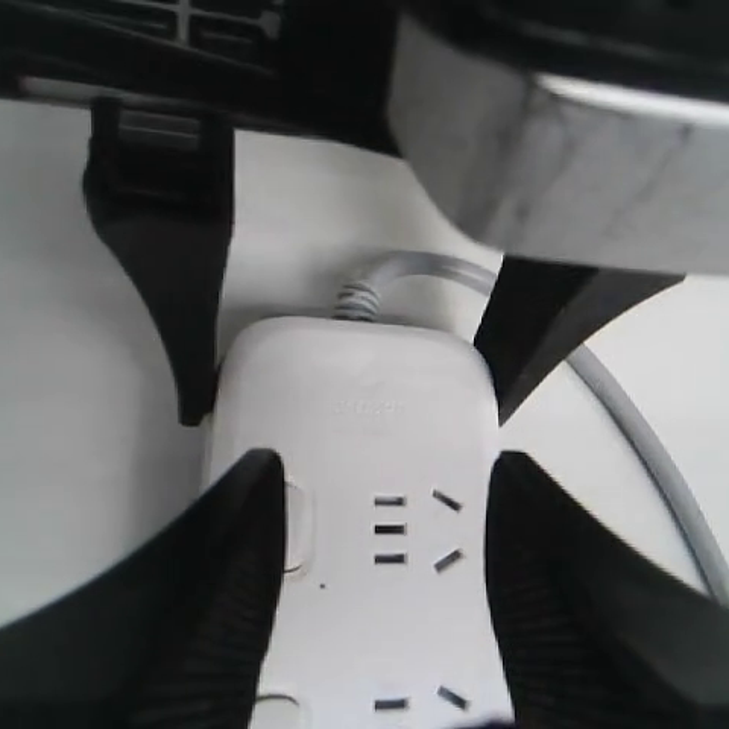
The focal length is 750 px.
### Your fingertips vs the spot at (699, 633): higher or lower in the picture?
Higher.

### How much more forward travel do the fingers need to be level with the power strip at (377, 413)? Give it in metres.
Roughly 0.060 metres.

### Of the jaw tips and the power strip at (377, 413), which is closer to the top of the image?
The power strip at (377, 413).

